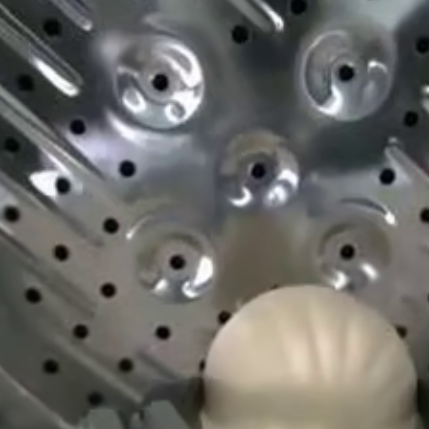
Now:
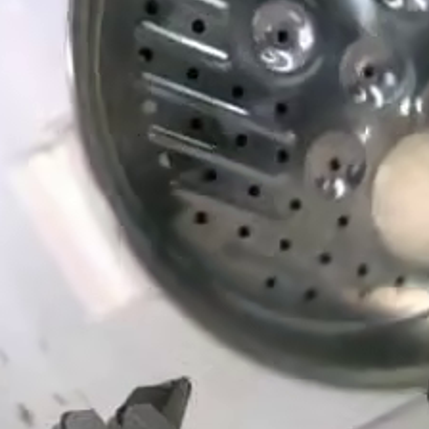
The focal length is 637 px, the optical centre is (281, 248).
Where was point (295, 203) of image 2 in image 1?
[109, 289]
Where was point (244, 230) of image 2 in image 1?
[34, 294]
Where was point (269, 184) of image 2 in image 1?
[83, 252]
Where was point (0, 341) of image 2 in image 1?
out of view
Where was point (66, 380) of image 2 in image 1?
out of view
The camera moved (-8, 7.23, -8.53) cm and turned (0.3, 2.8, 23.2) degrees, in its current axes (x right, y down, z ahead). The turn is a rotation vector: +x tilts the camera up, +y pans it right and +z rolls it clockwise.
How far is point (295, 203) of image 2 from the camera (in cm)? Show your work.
In image 1: (109, 289)
Lens distortion: small
Corrected for the turn = (109, 289) rotated by (-0.3, -2.8, -23.2) degrees = (107, 364)
Shift in x = 107 - 295 = -188 px
Pixels from centre = 107 - 281 = -174 px
Depth = (focal length * move right - pixels from centre * move ahead) / shift = (637 * (-8) - (-174) * (-8.53)) / (-188) = (-5096 - 1484.22) / (-188) = -6580.22 / (-188) = 35.0 cm
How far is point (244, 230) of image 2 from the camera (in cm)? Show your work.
In image 1: (34, 294)
Lens distortion: small
Corrected for the turn = (34, 294) rotated by (-0.3, -2.8, -23.2) degrees = (38, 400)
Shift in x = 38 - 244 = -206 px
Pixels from centre = 38 - 281 = -243 px
Depth = (focal length * move right - pixels from centre * move ahead) / shift = (637 * (-8) - (-243) * (-8.53)) / (-206) = (-5096 - 2072.79) / (-206) = -7168.79 / (-206) = 34.8 cm
